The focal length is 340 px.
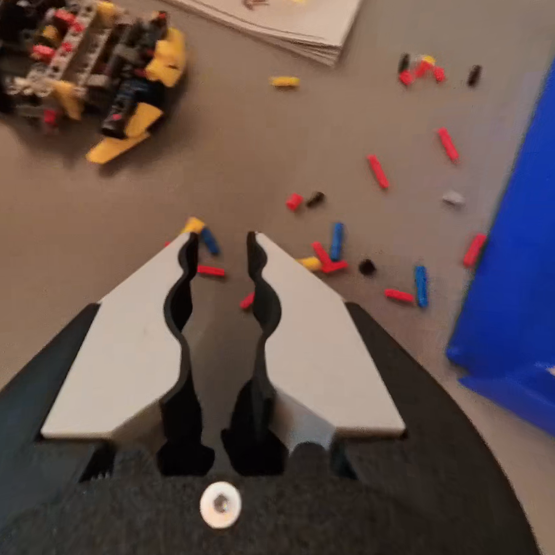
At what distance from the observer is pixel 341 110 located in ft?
0.788

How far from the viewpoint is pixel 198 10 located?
0.769 feet

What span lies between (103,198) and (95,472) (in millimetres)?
168

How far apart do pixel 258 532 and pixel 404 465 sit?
28mm

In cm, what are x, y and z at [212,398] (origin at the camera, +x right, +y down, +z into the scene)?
(-3.5, 6.2, 17.1)

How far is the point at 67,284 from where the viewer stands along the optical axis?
0.168m

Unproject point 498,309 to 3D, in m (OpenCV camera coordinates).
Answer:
(0.104, 0.016, 0.184)

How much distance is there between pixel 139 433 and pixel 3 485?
2.3cm

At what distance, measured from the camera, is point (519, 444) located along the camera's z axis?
0.667ft

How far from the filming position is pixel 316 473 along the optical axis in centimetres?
5.9

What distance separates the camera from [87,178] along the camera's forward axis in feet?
0.608

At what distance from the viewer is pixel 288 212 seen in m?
0.210

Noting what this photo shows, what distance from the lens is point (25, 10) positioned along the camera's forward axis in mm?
166

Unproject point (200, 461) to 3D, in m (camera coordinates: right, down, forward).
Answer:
(-0.039, 0.089, 0.162)

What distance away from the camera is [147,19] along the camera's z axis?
0.738 ft
